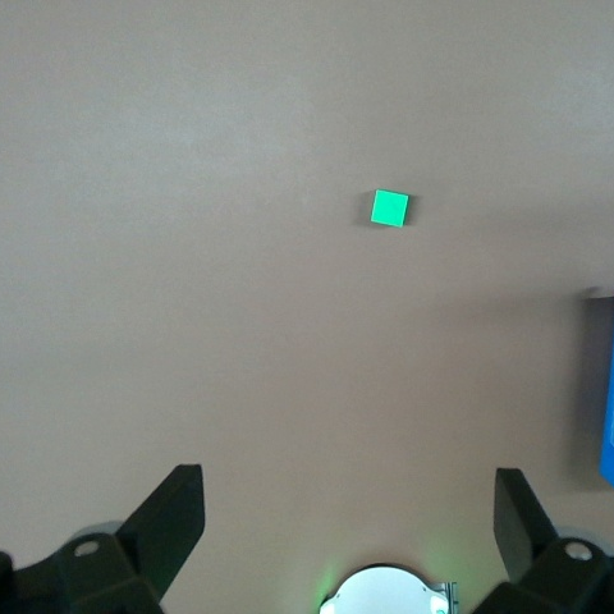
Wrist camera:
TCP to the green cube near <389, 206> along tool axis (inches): 15.9
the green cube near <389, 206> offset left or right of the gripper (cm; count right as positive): +1.9
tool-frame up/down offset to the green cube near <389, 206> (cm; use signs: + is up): +14.6
